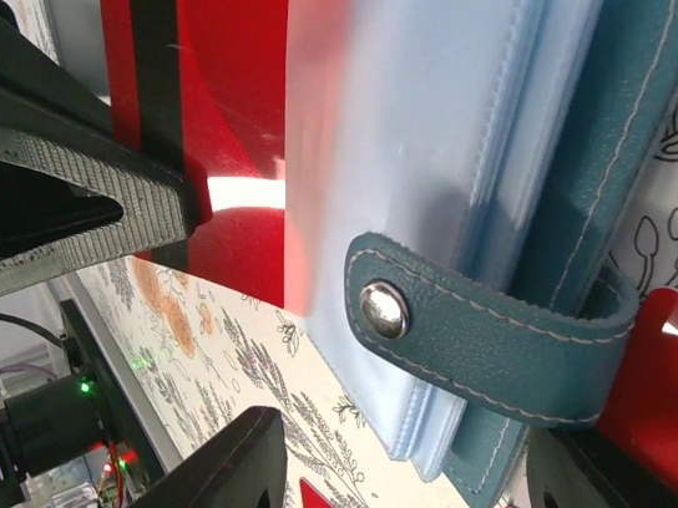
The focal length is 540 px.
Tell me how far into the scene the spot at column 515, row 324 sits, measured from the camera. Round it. The depth is 6 cm.
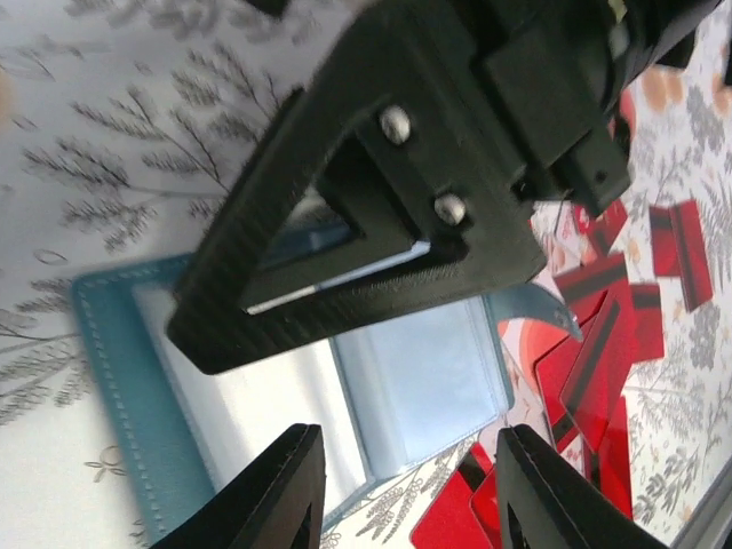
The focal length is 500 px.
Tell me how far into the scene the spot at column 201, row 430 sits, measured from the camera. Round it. The depth is 16 cm.
